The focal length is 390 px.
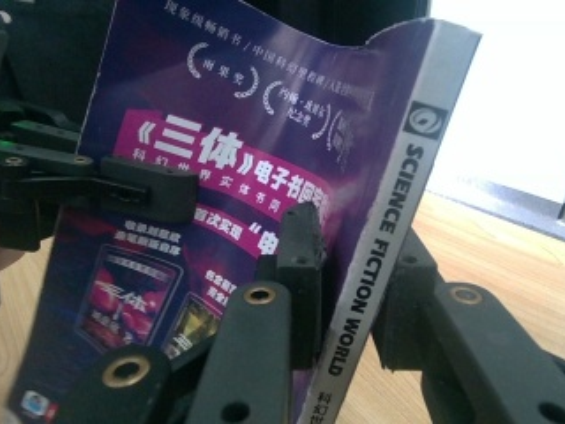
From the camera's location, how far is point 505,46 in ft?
4.848

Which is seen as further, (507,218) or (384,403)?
(507,218)

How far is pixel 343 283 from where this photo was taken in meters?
0.071

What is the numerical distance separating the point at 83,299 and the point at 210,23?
137mm

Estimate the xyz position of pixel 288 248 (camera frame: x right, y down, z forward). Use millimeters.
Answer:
(1, 8, 83)

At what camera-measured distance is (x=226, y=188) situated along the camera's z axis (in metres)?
0.174

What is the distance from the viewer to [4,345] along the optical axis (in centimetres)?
33.7

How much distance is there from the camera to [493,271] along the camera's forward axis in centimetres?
38.4

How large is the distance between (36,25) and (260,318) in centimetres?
119.6

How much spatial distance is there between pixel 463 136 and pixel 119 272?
1.868 meters

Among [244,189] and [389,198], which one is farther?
[244,189]

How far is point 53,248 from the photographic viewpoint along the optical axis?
18.1 cm

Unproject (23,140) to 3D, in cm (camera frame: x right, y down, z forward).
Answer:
(-12.0, -3.3, 18.5)

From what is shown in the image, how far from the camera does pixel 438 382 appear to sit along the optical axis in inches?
2.69

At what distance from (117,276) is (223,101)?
9.4 cm

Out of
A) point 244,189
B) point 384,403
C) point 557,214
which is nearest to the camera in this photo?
point 244,189

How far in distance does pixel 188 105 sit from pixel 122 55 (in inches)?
1.27

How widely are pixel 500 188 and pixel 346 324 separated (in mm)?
1897

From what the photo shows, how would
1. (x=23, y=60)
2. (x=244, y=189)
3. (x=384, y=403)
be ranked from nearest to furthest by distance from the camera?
1. (x=244, y=189)
2. (x=384, y=403)
3. (x=23, y=60)

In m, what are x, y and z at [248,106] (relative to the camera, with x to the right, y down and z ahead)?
(-0.015, -0.046, 0.169)

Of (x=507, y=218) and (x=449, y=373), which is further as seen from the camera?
(x=507, y=218)

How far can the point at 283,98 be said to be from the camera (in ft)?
0.544

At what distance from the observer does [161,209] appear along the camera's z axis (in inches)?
6.68

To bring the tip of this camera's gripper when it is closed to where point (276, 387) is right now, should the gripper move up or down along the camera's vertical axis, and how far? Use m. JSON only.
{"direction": "down", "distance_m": 0.017}

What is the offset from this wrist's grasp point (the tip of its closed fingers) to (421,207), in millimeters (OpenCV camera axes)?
(168, -12, 387)

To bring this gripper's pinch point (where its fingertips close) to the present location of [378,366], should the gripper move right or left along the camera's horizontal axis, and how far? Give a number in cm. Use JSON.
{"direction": "right", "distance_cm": 6.0}

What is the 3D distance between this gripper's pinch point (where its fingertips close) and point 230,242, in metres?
0.076
